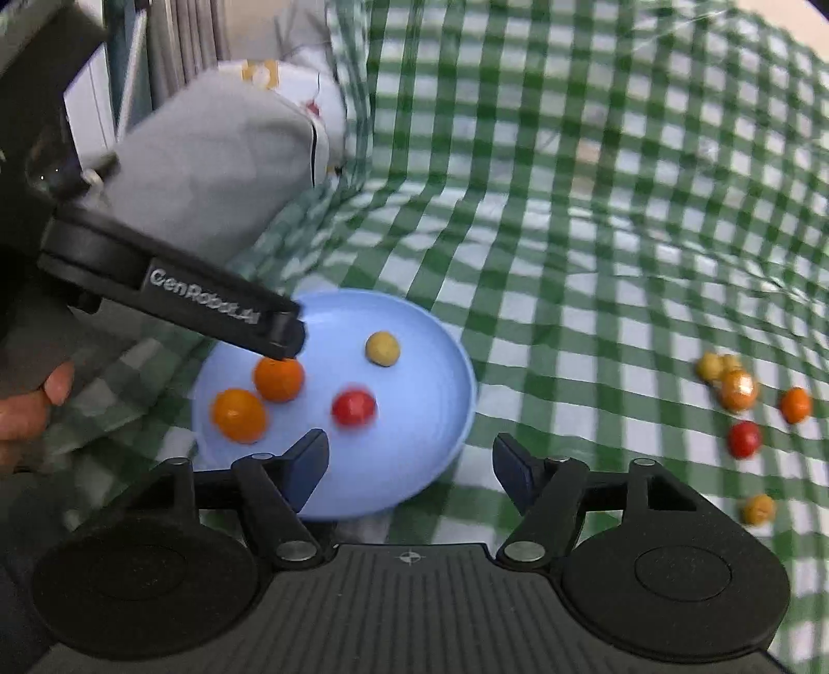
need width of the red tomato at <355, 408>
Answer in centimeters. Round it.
The red tomato at <355, 408>: about 3 centimeters.
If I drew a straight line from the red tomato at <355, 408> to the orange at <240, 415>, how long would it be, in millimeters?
Estimated: 74 millimeters.
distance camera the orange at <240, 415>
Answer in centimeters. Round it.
Roughly 23 centimeters from the viewpoint.
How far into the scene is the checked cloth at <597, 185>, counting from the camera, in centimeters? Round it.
Estimated at 47 centimeters.
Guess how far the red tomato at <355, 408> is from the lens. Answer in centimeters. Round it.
Roughly 24 centimeters from the viewpoint.
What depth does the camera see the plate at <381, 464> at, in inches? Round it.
The camera is 9 inches from the plate at <381, 464>.
